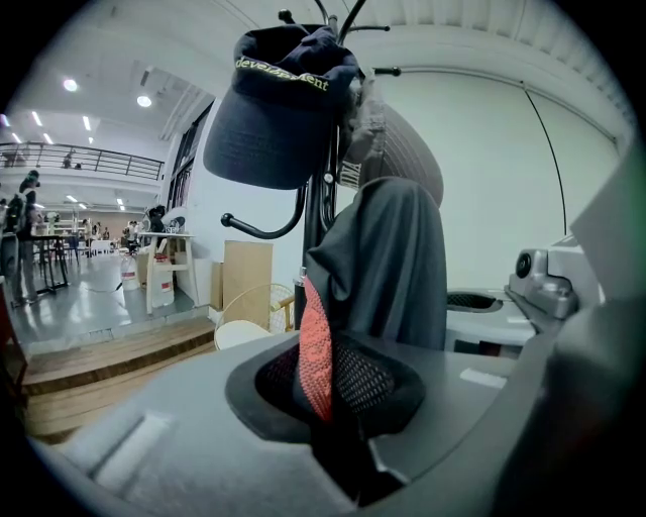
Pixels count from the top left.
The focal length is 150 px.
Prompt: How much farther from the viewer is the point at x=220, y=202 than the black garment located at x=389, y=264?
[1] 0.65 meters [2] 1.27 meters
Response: 2

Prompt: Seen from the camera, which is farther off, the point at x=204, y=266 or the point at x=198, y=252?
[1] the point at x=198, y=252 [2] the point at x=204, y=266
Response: 1

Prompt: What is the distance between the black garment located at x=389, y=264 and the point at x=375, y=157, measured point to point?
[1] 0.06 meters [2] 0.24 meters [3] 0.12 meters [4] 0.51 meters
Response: 3

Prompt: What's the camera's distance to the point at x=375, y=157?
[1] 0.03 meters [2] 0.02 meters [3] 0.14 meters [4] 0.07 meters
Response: 3

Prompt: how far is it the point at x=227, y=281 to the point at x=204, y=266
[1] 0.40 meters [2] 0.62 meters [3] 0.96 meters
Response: 1

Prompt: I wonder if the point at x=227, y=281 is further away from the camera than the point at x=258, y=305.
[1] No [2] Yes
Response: 2

